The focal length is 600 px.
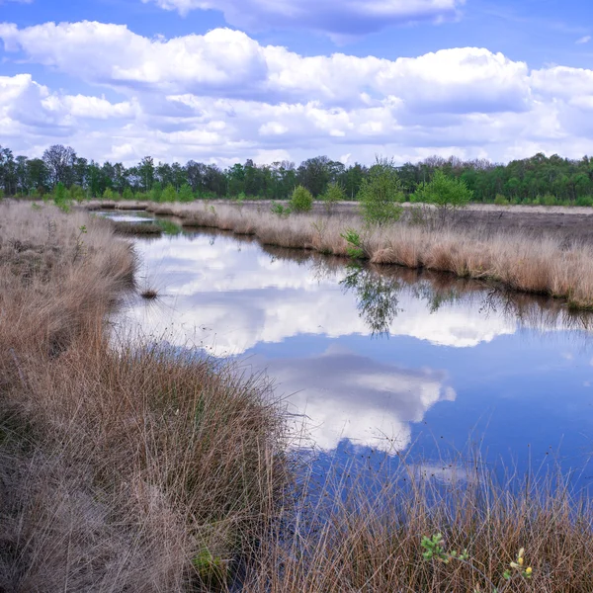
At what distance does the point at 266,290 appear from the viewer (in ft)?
42.9

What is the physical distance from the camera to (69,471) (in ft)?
11.9

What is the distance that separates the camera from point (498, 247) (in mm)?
14562

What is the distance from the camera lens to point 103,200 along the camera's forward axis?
62031mm

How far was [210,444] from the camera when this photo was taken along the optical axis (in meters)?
3.99

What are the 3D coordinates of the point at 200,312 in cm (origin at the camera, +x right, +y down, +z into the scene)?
(-164, 28, 1020)

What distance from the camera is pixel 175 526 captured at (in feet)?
10.5

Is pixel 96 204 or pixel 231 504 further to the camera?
pixel 96 204

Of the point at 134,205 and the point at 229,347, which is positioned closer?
the point at 229,347

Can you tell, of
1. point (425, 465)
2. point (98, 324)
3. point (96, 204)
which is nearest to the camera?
point (425, 465)

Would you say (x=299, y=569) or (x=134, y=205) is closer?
(x=299, y=569)

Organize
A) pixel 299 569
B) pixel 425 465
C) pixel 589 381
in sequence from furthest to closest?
pixel 589 381, pixel 425 465, pixel 299 569

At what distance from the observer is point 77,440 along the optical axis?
3.93 meters

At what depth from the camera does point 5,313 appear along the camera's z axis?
19.1 ft

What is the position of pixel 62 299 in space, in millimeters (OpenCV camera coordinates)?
(-2869, 42, 7371)

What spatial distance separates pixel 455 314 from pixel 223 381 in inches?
263

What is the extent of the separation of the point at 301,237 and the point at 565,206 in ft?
117

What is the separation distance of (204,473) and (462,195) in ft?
69.4

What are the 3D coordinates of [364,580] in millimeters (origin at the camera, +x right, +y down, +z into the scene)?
(317, 1331, 2812)

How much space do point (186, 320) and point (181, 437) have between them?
549cm

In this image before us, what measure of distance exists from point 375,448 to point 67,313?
13.5ft

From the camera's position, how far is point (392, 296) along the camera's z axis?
12.4 meters

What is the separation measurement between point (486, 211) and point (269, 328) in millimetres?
31024
